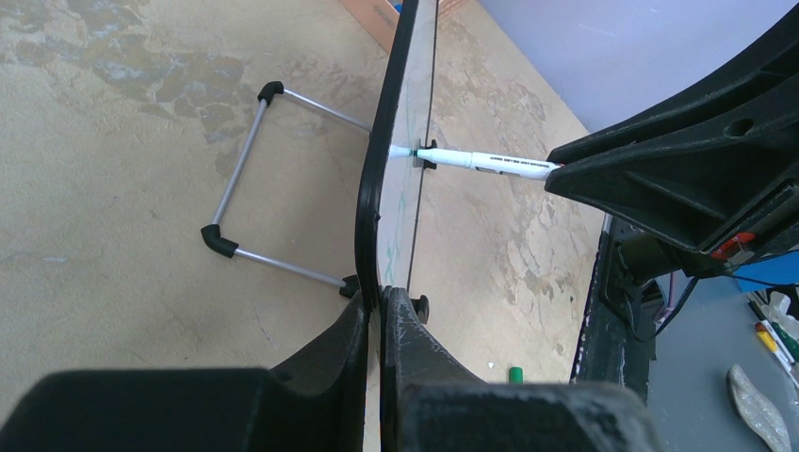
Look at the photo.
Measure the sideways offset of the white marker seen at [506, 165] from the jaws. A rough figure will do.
Right by 0.06 metres.
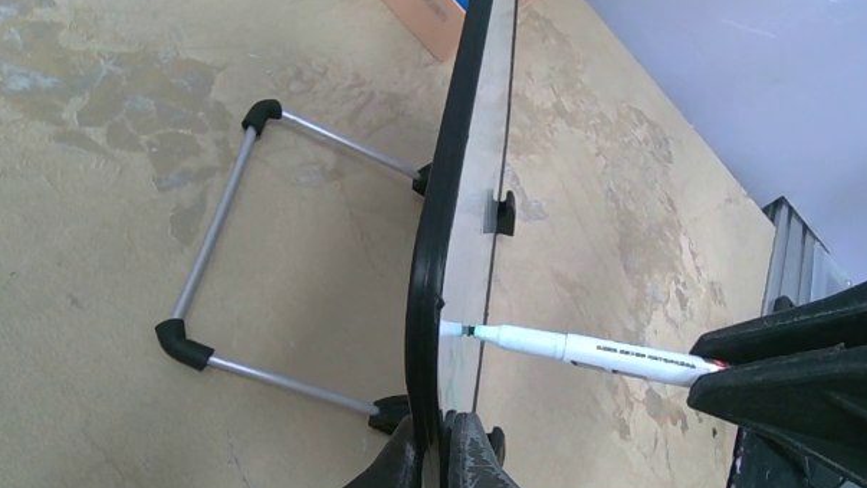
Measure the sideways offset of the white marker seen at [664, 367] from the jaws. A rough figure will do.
Right by 0.07 metres.
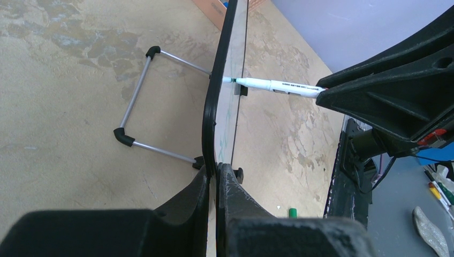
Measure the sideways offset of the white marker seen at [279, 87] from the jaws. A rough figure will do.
Right by 0.05 metres.
